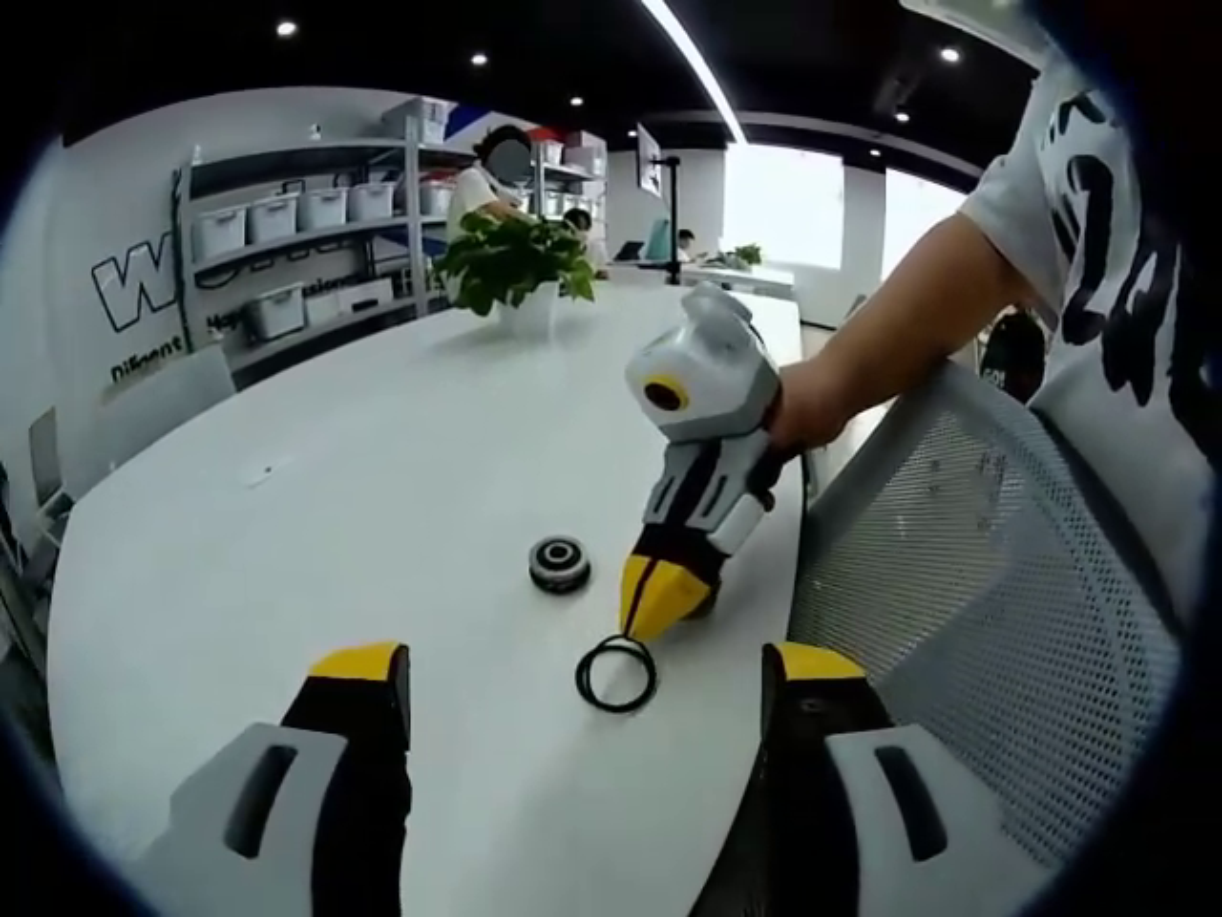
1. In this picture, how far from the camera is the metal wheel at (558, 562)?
Approx. 267 mm
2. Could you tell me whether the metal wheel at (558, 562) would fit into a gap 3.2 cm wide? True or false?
False
